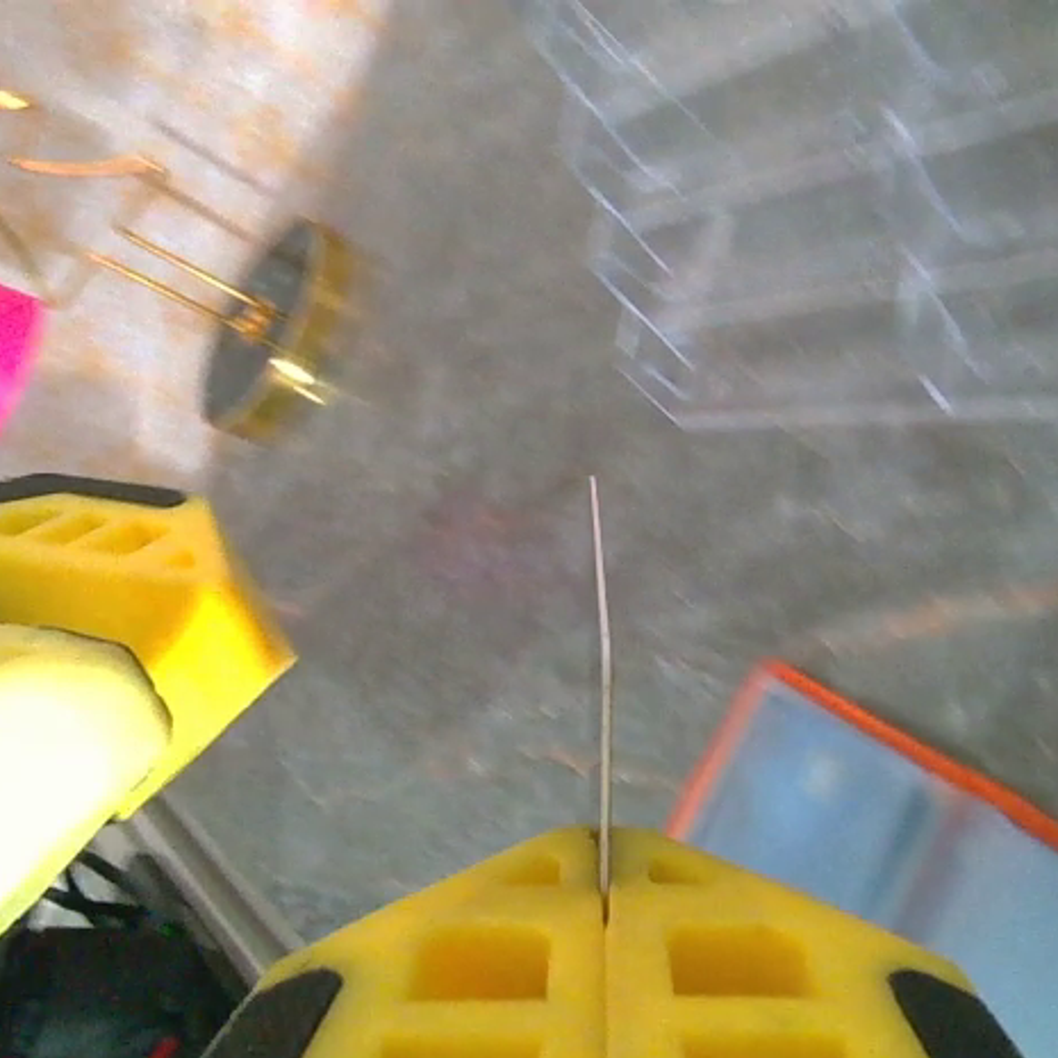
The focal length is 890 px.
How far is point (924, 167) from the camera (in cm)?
26.2
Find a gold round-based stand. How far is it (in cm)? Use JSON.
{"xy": [271, 351], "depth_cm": 55.5}
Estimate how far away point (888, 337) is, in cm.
25.4
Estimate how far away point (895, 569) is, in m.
0.232
